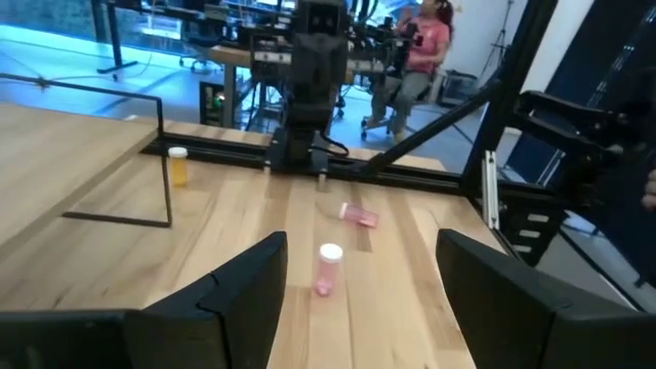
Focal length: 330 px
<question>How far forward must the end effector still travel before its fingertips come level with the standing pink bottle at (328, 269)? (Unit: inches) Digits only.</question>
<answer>9</answer>
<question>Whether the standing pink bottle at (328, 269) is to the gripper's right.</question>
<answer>No.</answer>
